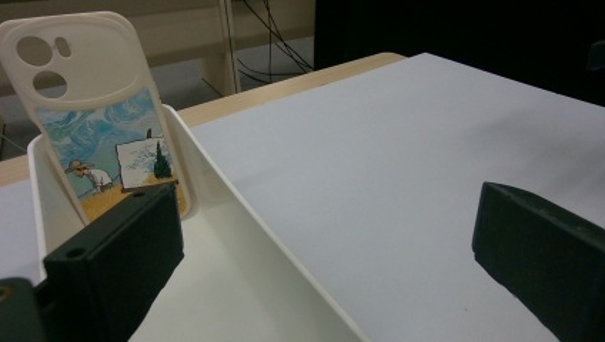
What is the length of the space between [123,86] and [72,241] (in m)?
0.198

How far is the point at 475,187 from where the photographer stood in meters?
0.321

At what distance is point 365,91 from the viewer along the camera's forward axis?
0.499m

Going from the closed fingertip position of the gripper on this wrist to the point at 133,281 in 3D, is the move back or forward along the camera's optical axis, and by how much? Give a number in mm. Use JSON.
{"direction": "back", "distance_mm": 45}

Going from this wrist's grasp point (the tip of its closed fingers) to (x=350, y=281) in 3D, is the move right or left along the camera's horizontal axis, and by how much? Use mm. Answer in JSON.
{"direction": "right", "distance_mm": 27}

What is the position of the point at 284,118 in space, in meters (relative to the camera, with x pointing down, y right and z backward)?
(-0.072, -0.022, -0.429)

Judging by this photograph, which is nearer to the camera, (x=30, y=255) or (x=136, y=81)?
(x=136, y=81)

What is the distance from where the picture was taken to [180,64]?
2.356 meters

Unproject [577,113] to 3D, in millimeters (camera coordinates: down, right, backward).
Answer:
(-84, 403, -446)

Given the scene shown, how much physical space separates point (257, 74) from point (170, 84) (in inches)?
23.51

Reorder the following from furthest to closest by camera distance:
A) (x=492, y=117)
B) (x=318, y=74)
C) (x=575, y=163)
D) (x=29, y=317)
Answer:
(x=318, y=74), (x=492, y=117), (x=575, y=163), (x=29, y=317)

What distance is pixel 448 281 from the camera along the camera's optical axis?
0.771 ft

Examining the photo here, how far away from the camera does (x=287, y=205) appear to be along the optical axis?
0.297m

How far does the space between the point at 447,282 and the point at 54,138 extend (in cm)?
30.4

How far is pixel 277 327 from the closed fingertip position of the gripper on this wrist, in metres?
0.134

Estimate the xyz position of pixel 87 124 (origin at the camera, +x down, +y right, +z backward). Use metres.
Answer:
(-0.033, -0.152, -0.220)

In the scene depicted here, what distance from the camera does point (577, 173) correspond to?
13.40 inches

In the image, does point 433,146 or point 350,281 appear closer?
point 350,281

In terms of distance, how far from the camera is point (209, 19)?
59.90 inches

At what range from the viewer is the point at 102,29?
0.208 m

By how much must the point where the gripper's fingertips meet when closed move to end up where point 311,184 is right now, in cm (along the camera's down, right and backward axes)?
(0.8, 0.1, -20.9)

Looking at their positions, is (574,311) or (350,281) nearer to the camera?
(574,311)

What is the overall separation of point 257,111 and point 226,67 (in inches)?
56.41

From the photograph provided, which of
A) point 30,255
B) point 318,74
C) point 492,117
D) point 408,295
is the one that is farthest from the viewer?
point 318,74

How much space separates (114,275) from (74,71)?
206mm

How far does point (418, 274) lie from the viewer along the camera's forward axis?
240 millimetres

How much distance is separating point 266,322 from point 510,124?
0.413 meters
